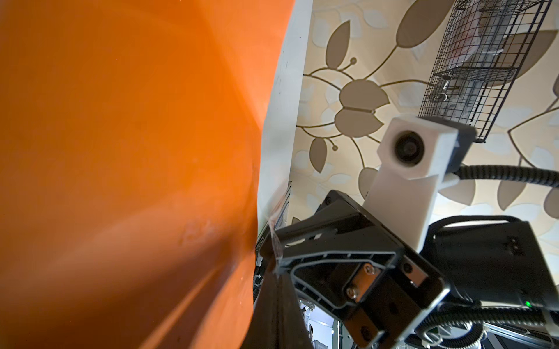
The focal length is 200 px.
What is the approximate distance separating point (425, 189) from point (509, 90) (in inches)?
15.07

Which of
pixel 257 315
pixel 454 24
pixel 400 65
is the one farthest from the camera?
pixel 400 65

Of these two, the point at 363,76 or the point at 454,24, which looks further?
the point at 363,76

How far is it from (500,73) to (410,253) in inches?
17.33

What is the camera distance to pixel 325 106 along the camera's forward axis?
583 millimetres

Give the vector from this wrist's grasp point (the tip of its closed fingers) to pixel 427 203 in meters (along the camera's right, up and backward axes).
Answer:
(0.101, 0.032, -0.036)

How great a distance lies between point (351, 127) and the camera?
0.578m

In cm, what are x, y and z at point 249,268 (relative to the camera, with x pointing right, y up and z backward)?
(-1.9, -5.7, -12.5)

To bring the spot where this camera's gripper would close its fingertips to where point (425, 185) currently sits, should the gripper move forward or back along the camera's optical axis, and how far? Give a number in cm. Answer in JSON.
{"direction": "forward", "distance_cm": 3.7}

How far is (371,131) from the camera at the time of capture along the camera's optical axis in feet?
1.855

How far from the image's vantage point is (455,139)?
12.7 centimetres

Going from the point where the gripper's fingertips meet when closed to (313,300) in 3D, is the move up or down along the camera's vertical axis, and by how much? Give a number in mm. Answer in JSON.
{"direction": "down", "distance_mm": 33}

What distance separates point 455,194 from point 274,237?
0.665 meters

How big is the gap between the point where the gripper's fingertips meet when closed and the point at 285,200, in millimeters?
548

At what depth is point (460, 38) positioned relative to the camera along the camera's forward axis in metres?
0.372

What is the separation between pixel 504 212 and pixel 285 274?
0.757 metres

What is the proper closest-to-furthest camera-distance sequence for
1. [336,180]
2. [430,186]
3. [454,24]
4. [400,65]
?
[430,186]
[454,24]
[400,65]
[336,180]

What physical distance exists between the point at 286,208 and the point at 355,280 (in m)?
0.553

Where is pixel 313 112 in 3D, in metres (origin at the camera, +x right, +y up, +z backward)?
(0.108, 0.176, -0.600)

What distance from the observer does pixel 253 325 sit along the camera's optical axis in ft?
0.206

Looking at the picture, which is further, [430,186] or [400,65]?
[400,65]

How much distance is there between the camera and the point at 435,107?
415 mm

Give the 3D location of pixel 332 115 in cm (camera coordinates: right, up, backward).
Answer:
(16.3, 16.4, -58.5)

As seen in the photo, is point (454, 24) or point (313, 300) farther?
point (454, 24)

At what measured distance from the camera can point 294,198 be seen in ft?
2.328

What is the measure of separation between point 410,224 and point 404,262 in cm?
2.4

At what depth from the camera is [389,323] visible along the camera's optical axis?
12.8cm
